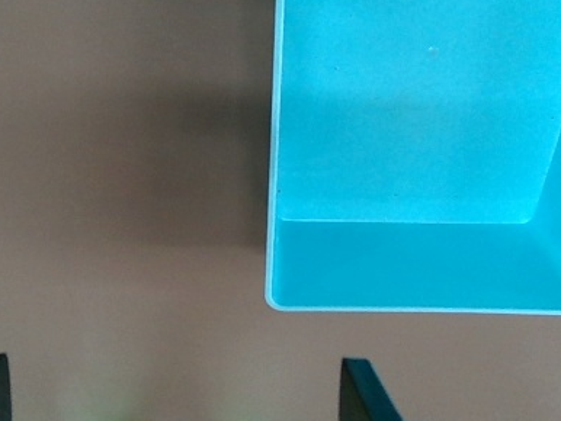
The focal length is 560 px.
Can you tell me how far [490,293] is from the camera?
428 mm

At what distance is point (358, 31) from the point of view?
408 mm

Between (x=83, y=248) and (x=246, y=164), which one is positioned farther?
(x=83, y=248)

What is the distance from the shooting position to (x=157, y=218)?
480 mm

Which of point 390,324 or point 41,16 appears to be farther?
point 390,324

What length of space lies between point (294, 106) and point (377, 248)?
0.433 feet

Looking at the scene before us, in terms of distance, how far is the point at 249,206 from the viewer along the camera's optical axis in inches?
18.88

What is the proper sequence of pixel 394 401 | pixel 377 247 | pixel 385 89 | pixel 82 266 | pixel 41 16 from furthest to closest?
pixel 394 401 → pixel 82 266 → pixel 377 247 → pixel 385 89 → pixel 41 16

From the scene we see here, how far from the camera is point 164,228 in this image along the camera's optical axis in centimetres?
48.6

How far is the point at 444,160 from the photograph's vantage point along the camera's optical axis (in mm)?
468

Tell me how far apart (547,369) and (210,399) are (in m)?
0.342

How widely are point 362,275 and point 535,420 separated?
0.342 meters

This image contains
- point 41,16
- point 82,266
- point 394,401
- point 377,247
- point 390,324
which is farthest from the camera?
point 394,401

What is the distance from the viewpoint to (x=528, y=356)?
0.593 meters

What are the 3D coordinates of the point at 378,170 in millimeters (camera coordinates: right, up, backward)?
(79, 33, -469)

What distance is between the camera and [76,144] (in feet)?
1.436

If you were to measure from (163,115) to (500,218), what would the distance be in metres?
0.296

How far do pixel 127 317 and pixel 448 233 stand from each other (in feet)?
0.992

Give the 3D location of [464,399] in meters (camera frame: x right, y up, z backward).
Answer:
(0.189, -0.196, -0.623)

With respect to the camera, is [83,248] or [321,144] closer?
[321,144]

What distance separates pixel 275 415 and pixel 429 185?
1.013ft

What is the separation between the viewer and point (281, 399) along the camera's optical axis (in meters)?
0.610

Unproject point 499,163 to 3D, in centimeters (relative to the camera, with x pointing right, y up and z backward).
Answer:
(17.5, 3.9, -47.2)
